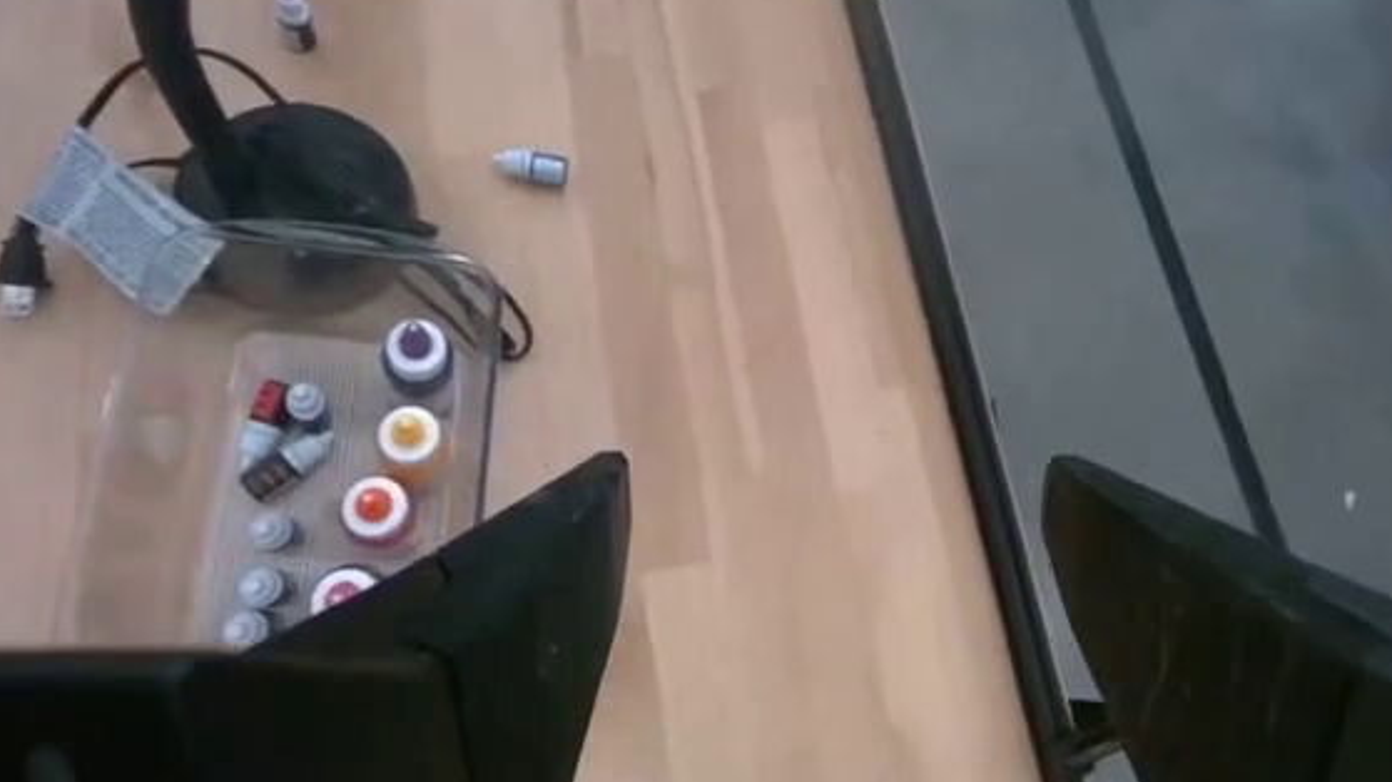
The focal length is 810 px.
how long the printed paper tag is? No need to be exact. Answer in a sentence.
A ruler laid along the printed paper tag would read about 4 inches.
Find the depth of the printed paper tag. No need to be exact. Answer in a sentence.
The distance from the camera to the printed paper tag is 17 inches.
